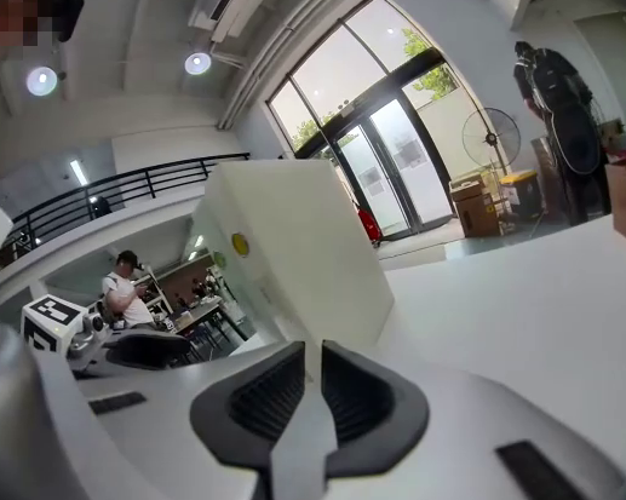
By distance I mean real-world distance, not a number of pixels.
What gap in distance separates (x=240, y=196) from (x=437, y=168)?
336.9 centimetres

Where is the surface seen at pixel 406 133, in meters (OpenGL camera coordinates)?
(1.577, 1.957, -2.565)

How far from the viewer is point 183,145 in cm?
345.2

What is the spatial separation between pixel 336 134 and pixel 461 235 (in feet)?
9.45

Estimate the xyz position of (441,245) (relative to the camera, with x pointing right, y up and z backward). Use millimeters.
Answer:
(1759, 63, -2201)

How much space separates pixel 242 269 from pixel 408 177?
3.43 meters

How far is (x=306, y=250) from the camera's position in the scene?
22.6cm

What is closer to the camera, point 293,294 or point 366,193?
point 293,294

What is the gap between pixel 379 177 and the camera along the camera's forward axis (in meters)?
3.16

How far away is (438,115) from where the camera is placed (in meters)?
2.12

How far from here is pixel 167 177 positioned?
10.066 ft

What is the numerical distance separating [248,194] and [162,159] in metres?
4.78

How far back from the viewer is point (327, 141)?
339.0cm

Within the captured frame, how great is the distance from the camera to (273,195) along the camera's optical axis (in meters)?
0.21

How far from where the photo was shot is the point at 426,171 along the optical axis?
263.3 cm

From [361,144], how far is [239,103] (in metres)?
3.29

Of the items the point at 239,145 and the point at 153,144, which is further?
the point at 239,145

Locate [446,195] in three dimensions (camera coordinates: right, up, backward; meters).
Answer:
(2.226, 0.905, -2.582)

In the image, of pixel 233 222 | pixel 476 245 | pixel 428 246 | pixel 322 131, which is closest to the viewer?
pixel 233 222

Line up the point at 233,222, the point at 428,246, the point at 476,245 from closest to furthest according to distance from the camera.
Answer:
the point at 233,222 < the point at 476,245 < the point at 428,246

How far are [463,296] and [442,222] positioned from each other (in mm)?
3240

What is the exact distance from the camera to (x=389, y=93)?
2.37 m
